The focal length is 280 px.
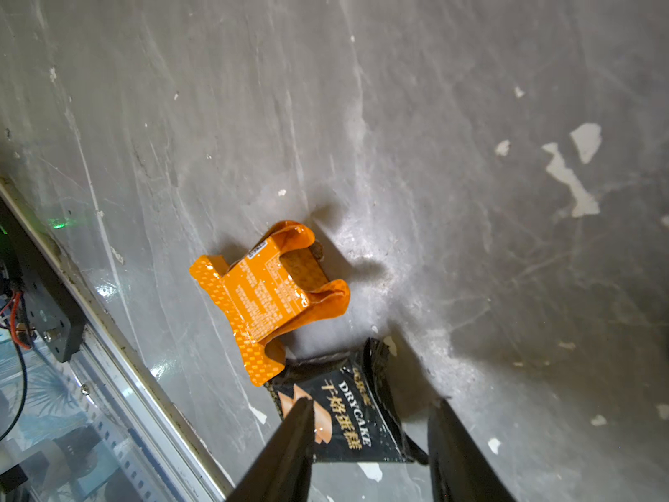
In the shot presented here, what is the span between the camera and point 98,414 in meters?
0.300

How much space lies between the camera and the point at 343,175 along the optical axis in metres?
0.115

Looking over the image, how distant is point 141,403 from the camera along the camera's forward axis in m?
0.247

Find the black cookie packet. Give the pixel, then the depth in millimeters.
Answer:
(348, 415), 120 millimeters

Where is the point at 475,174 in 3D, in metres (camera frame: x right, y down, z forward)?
(0.048, -0.024, 0.090)

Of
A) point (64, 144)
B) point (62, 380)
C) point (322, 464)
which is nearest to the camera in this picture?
point (322, 464)

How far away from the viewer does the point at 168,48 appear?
14.7 cm

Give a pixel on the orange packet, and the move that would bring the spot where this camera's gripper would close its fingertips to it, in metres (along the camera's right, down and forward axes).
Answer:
(264, 291), offset (-0.040, -0.034, 0.030)

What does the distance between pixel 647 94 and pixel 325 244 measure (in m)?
0.110

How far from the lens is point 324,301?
0.117m

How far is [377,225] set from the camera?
112 mm

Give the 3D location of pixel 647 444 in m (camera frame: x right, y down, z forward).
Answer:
(0.102, 0.059, 0.081)

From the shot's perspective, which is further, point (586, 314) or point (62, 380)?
point (62, 380)

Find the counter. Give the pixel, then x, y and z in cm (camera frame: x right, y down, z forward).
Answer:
(433, 130), at (3.5, -3.9, 9.4)

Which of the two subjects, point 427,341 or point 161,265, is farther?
point 161,265

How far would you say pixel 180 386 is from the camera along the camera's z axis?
0.217 metres

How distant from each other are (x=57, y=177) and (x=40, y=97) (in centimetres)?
5.1

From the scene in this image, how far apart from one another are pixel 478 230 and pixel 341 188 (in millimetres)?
55

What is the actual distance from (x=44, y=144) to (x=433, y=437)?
314mm

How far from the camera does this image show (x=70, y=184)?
0.227 m
